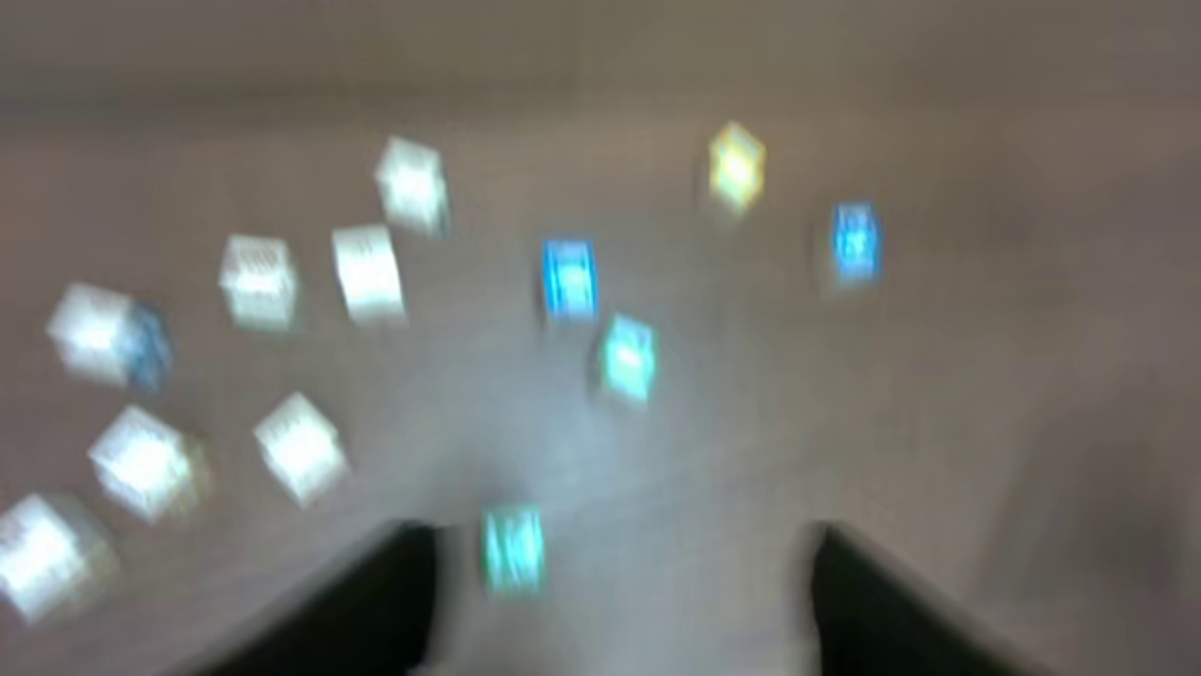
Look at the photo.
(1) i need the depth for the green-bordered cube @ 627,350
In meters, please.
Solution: 0.345 meters
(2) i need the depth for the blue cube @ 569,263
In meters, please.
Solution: 0.350 meters
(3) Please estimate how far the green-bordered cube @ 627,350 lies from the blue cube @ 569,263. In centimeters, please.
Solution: 6.0 centimeters
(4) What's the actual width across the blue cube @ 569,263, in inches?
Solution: 1.2 inches
